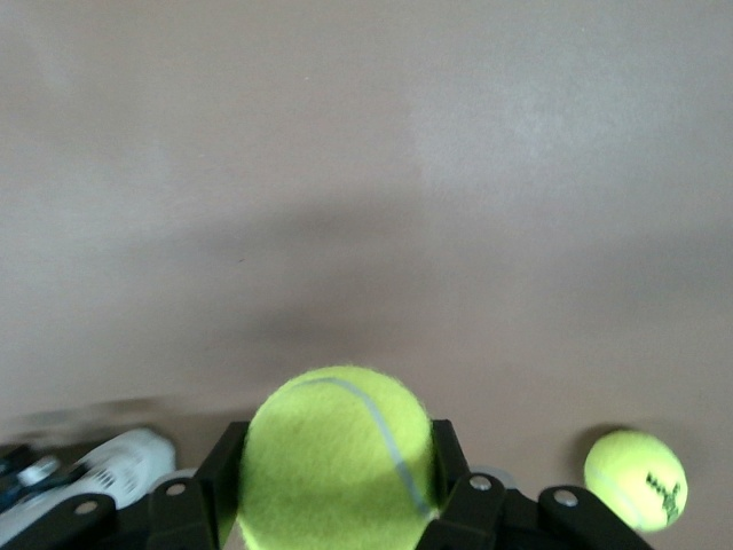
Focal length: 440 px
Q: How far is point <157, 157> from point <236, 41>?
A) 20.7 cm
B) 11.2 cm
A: B)
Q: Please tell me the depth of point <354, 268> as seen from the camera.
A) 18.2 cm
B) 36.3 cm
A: B)
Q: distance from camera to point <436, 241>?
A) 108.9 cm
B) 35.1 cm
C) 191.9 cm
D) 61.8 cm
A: B)
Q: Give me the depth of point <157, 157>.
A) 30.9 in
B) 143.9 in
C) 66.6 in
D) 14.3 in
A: D)
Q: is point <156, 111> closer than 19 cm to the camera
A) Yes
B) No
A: B)
